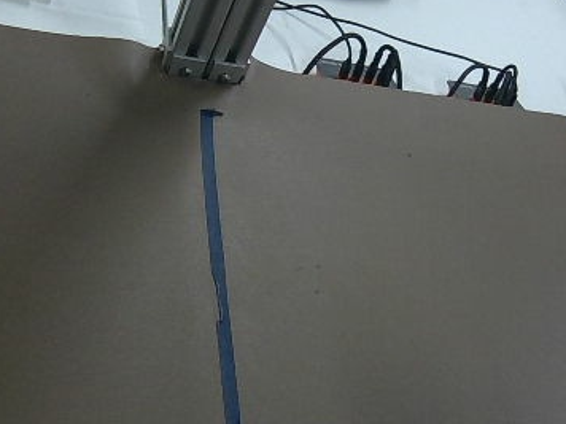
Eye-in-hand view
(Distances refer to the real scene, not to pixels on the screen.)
measured distance the spot at column 142, row 99 to the spot at column 410, row 281 = 25.2 cm.
distance camera to the spot at column 484, row 127 = 70.5 cm.
distance camera to the spot at column 431, row 359 = 54.4 cm.
Euclidean distance the spot at column 204, row 283 to the spot at column 544, row 358 = 27.8 cm.
the spot at column 142, row 99 observed depth = 57.4 cm.
the spot at column 264, row 151 depth value = 59.0 cm.
the spot at column 544, row 358 z-depth = 58.1 cm.
distance the spot at column 484, row 127 to the spot at column 264, row 151 = 24.0 cm.
